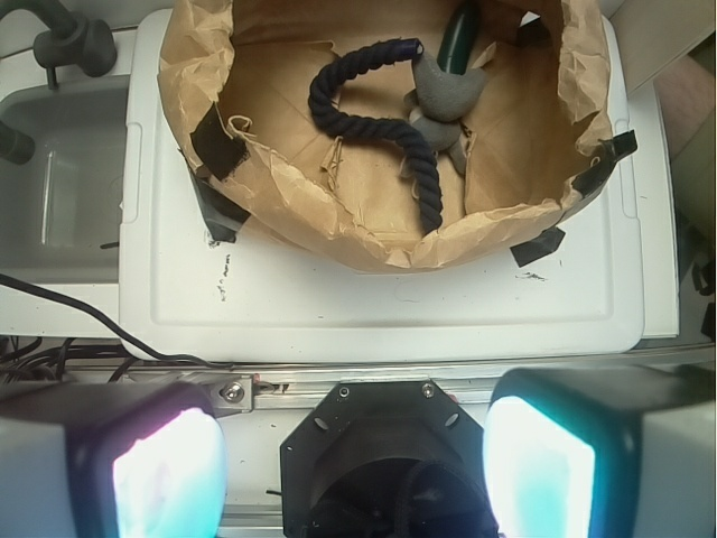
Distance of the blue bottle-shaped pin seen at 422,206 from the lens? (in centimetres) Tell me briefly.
I'd need a view that shows the blue bottle-shaped pin, and this one doesn't.

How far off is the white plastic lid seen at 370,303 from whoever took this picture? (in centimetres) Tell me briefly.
Its depth is about 28.0 cm.

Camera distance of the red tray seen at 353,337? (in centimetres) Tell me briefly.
This image doesn't seem to have a red tray in it.

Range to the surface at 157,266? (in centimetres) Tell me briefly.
Its depth is about 28.5 cm.

